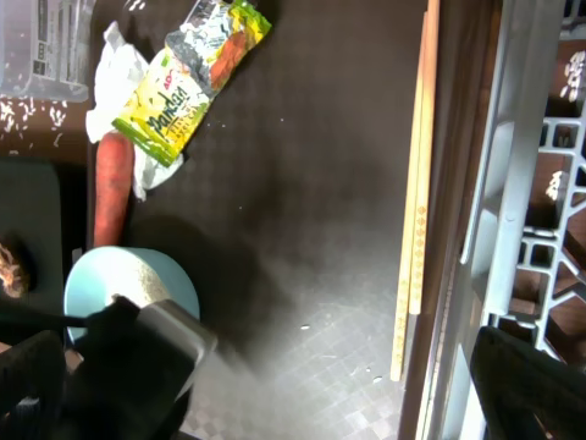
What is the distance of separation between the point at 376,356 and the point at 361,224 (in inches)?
3.71

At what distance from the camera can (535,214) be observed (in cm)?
23.7

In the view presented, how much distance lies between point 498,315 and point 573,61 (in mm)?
154

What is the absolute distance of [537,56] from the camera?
14.8 centimetres

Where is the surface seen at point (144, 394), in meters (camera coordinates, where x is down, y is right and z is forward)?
(0.087, -0.074, 0.194)

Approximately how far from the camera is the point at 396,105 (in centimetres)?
25.8

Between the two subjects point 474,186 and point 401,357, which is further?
point 401,357

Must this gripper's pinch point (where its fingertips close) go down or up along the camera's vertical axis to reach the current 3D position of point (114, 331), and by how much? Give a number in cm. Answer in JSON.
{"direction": "down", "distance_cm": 2.4}

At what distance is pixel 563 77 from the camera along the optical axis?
226 mm

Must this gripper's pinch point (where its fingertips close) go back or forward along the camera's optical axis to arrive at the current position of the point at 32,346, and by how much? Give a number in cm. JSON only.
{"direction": "back", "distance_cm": 1.9}

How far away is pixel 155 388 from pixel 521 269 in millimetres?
216

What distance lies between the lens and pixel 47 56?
0.953ft

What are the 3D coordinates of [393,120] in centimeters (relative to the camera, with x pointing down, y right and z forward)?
(-6.4, 6.5, 26.0)

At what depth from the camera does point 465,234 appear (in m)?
0.24

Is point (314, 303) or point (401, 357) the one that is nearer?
point (401, 357)

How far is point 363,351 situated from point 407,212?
0.343ft

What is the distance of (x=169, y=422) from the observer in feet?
0.70

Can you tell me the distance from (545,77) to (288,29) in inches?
7.03

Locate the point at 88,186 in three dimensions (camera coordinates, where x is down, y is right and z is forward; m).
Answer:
(-0.030, -0.180, 0.338)

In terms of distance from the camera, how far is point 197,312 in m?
0.33

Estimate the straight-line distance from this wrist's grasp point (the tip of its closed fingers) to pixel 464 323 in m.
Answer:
0.14

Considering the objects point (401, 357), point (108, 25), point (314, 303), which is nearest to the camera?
point (401, 357)

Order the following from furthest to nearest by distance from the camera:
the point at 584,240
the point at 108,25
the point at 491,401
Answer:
the point at 108,25 > the point at 584,240 > the point at 491,401

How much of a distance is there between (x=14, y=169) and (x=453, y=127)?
1.353ft

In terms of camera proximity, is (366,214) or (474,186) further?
(366,214)

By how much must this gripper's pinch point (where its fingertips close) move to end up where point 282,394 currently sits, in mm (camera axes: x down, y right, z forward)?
(104, -3, 219)

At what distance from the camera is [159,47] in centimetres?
31.4
